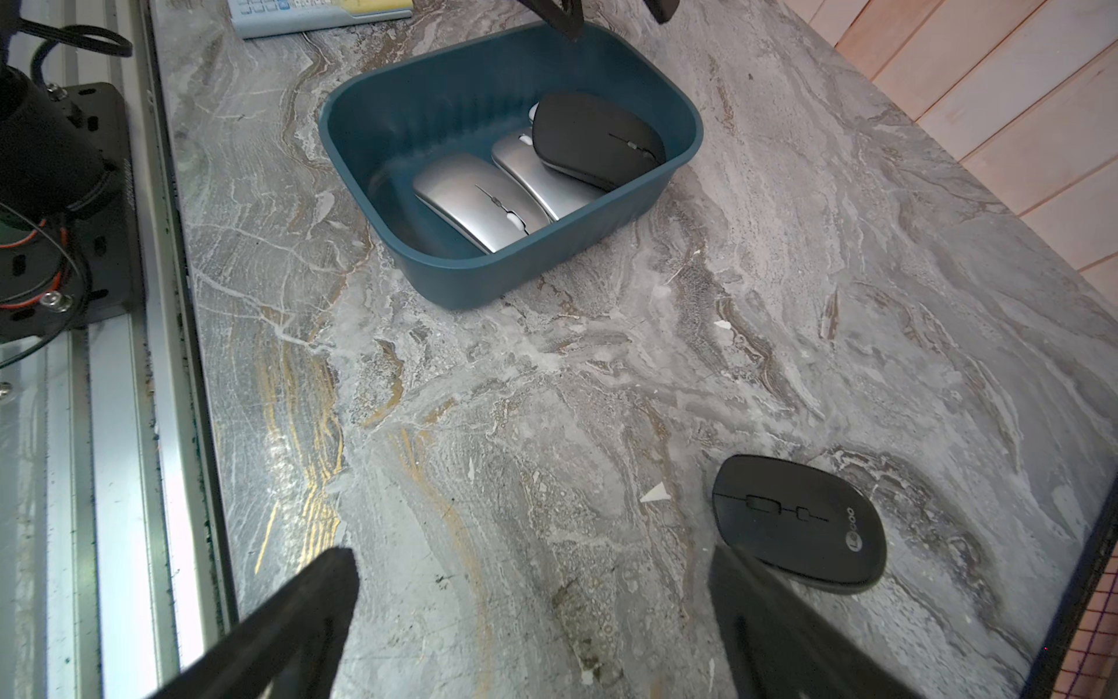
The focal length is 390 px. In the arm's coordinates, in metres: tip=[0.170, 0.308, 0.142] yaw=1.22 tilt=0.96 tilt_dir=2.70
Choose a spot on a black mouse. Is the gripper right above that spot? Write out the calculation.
Black mouse: pixel (799, 519)
Going straight down, the gripper lands at: (509, 567)
Offset right in the picture ≈ 0.155 m
Offset up in the picture ≈ 0.022 m
Picture right, in the arm's axes = (cos(yaw), sin(yaw)) = (cos(1.22), sin(1.22)) = (0.344, 0.939)
Picture up, in the arm's axes = (-sin(yaw), cos(yaw)) = (-0.939, 0.344)
Move = offset right × picture right + offset up × picture up = 0.155 × (0.344, 0.939) + 0.022 × (-0.939, 0.344) = (0.033, 0.153) m
Goal = tip + move = (0.170, 0.308) + (0.033, 0.153) = (0.203, 0.461) m
Length of the move = √(0.033² + 0.153²) = 0.157 m
Lined up (within 0.02 m)? 0.157 ≥ 0.02, so no
